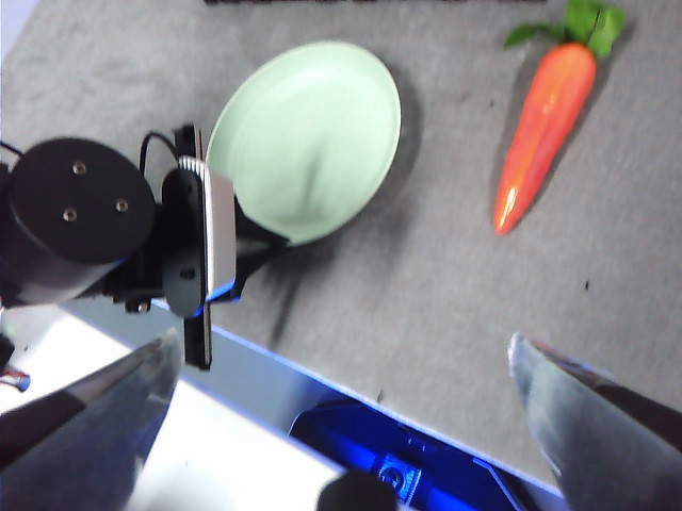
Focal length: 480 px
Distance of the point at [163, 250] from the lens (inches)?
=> 11.1 inches
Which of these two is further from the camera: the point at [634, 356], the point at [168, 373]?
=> The point at [634, 356]
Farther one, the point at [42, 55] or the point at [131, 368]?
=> The point at [42, 55]
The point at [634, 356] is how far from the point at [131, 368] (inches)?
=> 11.8 inches
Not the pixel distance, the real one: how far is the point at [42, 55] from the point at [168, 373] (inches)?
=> 30.7 inches
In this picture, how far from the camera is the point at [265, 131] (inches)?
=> 19.1 inches
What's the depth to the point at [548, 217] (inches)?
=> 13.7 inches
